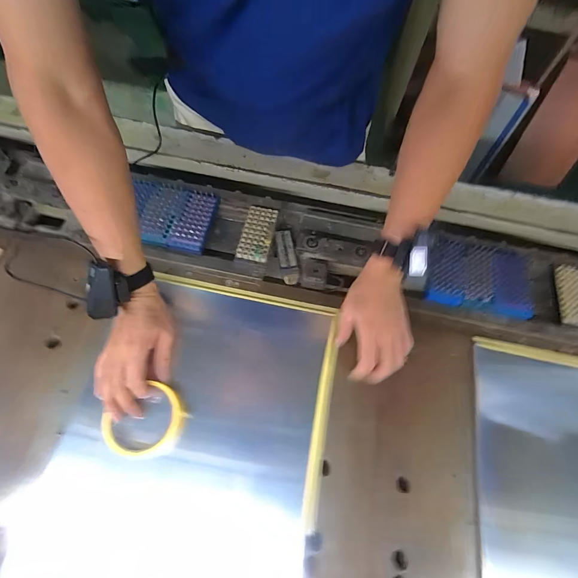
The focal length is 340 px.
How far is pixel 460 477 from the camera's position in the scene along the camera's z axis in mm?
448

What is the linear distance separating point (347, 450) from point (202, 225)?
1.356ft

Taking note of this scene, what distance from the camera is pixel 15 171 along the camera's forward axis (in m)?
0.634

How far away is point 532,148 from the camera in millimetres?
1596

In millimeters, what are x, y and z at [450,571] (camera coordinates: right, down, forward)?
(194, 341, 408)

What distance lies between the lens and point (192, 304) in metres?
0.758

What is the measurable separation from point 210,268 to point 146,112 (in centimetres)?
33.6

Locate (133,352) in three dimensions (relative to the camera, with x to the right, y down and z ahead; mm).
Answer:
(-194, 80, 423)

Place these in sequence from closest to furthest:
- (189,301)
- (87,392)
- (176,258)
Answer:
(87,392) < (176,258) < (189,301)

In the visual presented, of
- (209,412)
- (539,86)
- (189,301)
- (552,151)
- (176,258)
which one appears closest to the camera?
(176,258)

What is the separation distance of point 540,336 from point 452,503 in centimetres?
29.9

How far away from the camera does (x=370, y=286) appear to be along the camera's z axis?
463 millimetres

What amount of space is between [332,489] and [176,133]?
0.602 meters

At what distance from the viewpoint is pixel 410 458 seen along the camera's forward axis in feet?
1.514

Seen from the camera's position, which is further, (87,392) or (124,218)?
(87,392)

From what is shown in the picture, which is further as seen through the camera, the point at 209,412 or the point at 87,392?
the point at 209,412

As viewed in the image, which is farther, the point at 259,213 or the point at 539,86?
the point at 539,86

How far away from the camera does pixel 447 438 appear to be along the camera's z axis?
46.8 centimetres

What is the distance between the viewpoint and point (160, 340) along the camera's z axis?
1.508 feet

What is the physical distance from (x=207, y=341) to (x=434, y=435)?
0.477 meters

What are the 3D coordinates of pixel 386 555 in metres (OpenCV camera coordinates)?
(0.120, 0.328, 0.416)

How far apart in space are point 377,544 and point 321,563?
7.4cm

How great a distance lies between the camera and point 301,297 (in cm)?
55.9
